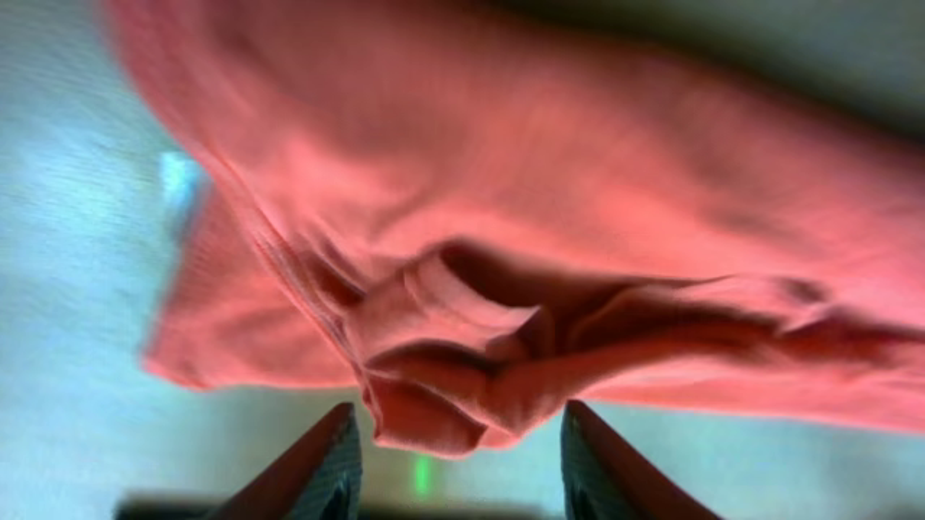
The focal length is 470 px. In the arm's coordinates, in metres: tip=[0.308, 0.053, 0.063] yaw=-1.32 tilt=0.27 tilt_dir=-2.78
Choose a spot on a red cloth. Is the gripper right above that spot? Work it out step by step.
Red cloth: at (535, 218)
Where the gripper would land: (456, 252)
Gap right in the picture: about 0.021 m
Gap up in the picture: about 0.011 m
Picture right, in the arm's axes = (cos(yaw), sin(yaw)) = (cos(-1.32), sin(-1.32)) = (0.248, -0.969)
Picture up, in the arm's axes = (-sin(yaw), cos(yaw)) = (0.969, 0.248)
Move = gap right * picture right + gap up * picture up = 0.021 * (0.248, -0.969) + 0.011 * (0.969, 0.248) = (0.016, -0.018) m
Target = tip + move = (0.308, 0.053) + (0.016, -0.018) = (0.324, 0.035) m
Length of the move = sqrt(0.016^2 + (-0.018)^2) = 0.024 m
Lined up (within 0.02 m)? 0.024 >= 0.02, so no
